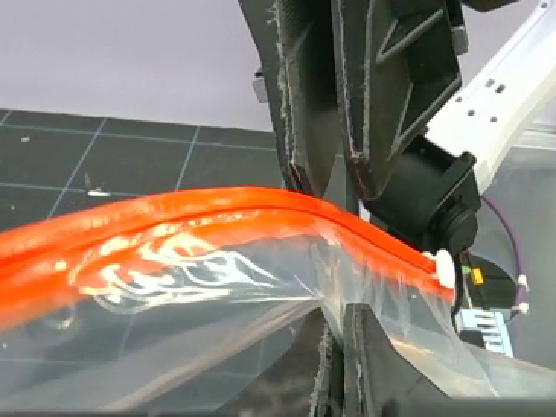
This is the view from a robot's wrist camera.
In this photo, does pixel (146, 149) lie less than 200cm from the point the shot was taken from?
Yes
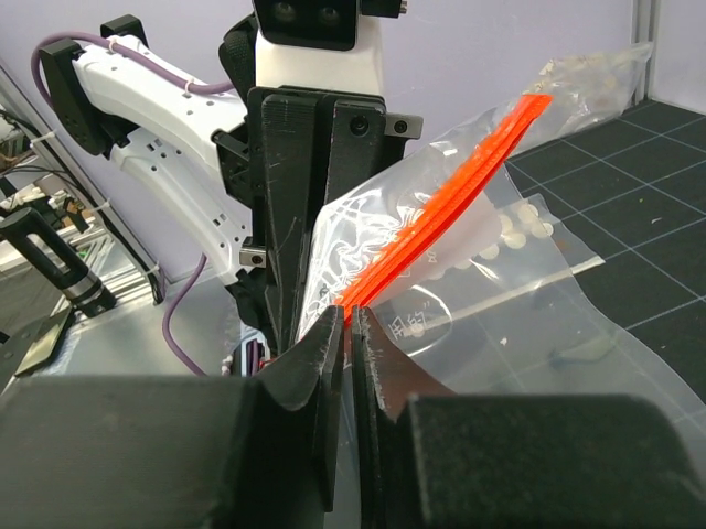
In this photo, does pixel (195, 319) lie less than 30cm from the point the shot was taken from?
No
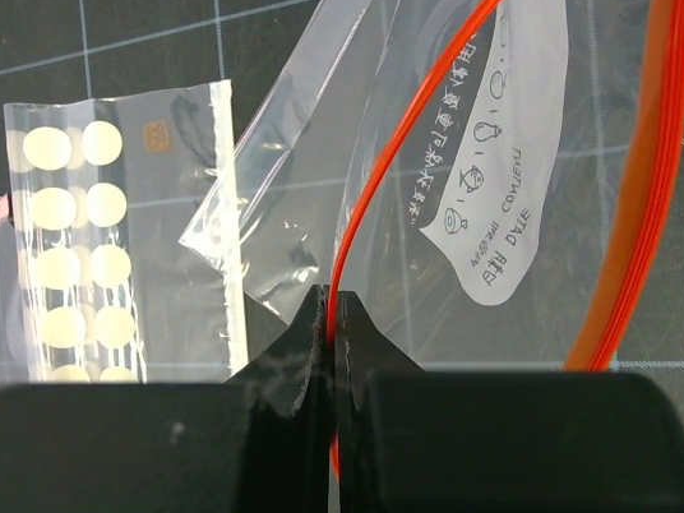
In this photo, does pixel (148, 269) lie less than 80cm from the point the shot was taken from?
Yes
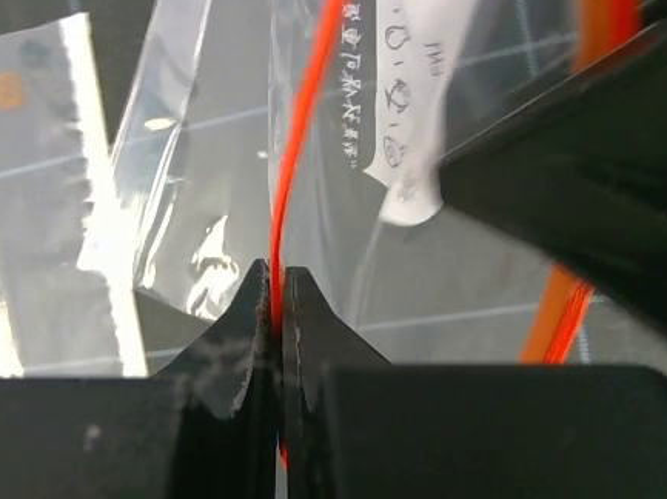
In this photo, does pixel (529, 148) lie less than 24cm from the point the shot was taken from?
Yes
